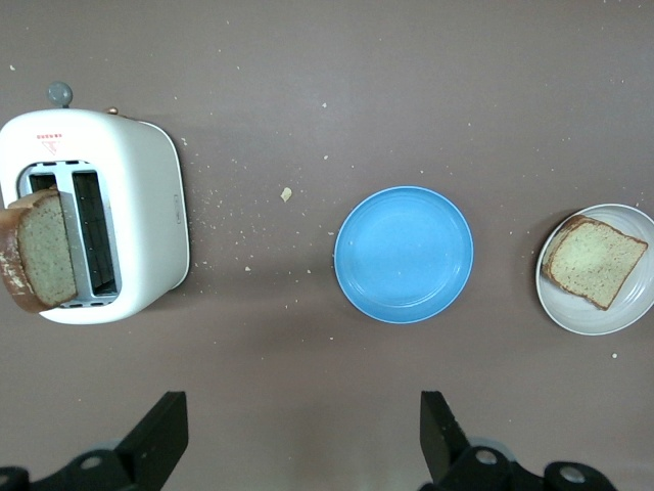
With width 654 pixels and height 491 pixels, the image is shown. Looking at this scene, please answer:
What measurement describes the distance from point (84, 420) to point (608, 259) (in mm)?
828

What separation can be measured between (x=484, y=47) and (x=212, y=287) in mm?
512

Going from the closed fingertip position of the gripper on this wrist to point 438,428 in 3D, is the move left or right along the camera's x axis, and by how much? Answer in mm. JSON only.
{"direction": "right", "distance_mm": 44}

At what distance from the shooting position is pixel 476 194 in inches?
22.64

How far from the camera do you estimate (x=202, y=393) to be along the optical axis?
24.12 inches

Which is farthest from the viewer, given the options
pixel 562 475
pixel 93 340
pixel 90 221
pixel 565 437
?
pixel 565 437

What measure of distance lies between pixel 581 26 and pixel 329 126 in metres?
0.371

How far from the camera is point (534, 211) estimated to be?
583 mm

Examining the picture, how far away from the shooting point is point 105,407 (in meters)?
0.610

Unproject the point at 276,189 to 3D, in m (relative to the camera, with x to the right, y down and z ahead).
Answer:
(-0.076, -0.085, 0.561)

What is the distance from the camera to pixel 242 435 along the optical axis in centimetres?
62.8

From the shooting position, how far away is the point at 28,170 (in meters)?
0.390

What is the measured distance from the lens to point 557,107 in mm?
557

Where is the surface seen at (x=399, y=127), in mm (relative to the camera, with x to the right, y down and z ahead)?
(96, -172, 553)

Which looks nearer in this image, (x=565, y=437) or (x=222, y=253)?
(x=222, y=253)

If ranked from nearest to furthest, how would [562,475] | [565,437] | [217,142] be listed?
1. [562,475]
2. [217,142]
3. [565,437]

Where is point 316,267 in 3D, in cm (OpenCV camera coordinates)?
(-2.1, 2.5, 58.4)

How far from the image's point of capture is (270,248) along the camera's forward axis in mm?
576

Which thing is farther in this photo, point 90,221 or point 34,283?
point 90,221

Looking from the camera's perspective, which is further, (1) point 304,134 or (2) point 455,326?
(2) point 455,326

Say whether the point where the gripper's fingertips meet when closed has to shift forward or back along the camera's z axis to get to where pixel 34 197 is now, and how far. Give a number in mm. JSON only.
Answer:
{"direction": "forward", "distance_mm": 203}

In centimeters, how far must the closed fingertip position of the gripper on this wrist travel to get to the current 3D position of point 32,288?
31.3

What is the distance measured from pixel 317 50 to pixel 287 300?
351 millimetres

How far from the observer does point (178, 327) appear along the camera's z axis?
59.2cm

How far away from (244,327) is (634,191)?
0.615m

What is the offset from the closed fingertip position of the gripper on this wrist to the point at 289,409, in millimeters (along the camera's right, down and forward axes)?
(-54, 189, 459)

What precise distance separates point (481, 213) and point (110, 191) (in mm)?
480
